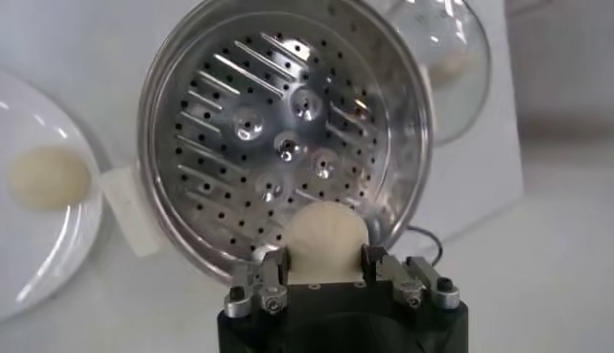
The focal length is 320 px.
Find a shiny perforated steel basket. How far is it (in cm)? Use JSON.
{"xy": [284, 110], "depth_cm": 36.3}
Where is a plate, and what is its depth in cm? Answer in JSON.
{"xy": [48, 238], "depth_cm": 40.9}
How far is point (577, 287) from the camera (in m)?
0.471
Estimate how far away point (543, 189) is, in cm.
77.3
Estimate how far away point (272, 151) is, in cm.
36.5
